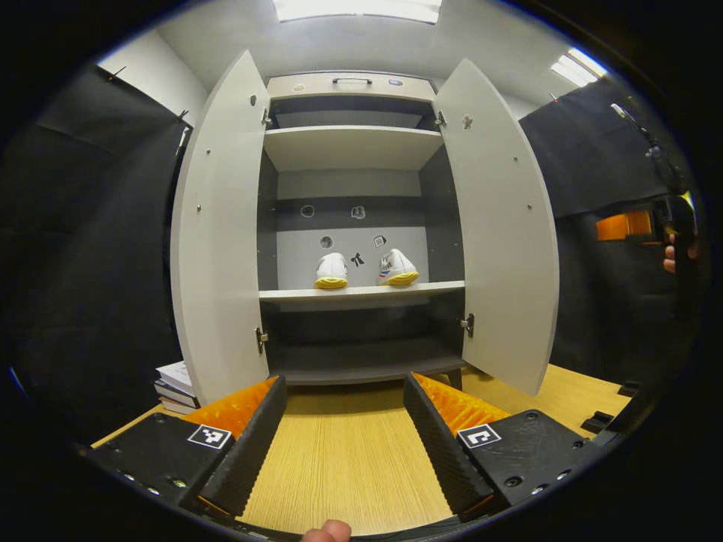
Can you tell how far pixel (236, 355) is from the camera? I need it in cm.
About 30.9 cm.
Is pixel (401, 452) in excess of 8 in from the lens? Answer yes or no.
yes
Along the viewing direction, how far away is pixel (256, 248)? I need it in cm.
Estimated at 49.3 cm.
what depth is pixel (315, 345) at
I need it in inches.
Maybe 25.4 in.
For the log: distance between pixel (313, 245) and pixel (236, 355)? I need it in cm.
~48.9 cm
